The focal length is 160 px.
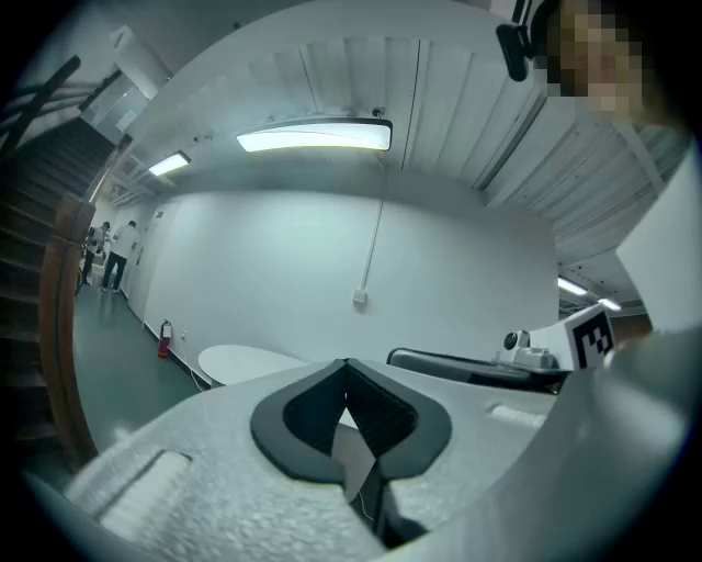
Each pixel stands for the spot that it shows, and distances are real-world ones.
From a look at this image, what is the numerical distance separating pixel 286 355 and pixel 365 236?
1.14 metres

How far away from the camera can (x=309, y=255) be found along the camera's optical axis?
4.381 feet

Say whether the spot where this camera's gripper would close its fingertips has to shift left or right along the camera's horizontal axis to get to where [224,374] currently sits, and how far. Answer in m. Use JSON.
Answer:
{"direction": "left", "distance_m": 0.641}

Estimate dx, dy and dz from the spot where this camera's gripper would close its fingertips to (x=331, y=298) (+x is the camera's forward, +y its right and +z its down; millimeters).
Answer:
(1133, -147, 89)

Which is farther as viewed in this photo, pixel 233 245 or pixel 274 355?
pixel 233 245

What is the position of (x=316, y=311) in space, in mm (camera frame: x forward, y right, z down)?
(1237, -257, 244)

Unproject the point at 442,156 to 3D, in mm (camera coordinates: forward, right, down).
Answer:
(1149, 815, -1086)

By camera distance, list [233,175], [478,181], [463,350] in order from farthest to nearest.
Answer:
[233,175]
[478,181]
[463,350]

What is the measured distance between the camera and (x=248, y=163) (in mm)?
1673

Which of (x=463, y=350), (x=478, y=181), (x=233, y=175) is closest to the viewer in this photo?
(x=463, y=350)

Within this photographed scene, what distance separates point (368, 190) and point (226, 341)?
75.92 inches

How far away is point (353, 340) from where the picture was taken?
1.17m

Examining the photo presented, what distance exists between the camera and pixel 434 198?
4.339 ft

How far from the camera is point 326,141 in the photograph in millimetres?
925

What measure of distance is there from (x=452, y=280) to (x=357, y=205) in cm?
101.0

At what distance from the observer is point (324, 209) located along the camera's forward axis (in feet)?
4.64

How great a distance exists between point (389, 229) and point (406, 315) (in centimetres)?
69.1

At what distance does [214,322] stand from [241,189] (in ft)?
5.02

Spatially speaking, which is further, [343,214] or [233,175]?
[233,175]

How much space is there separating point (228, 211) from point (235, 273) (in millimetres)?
819

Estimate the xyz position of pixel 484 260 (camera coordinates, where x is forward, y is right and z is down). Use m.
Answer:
(1.174, 1.137, -0.158)

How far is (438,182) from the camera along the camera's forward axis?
1353 millimetres

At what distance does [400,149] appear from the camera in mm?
1214

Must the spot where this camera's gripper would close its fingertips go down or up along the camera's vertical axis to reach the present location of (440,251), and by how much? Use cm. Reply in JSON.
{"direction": "up", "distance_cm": 27.4}

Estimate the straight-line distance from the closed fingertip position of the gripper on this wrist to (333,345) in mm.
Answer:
1160

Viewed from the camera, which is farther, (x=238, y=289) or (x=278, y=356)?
(x=238, y=289)

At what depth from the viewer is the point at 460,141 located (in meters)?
0.95
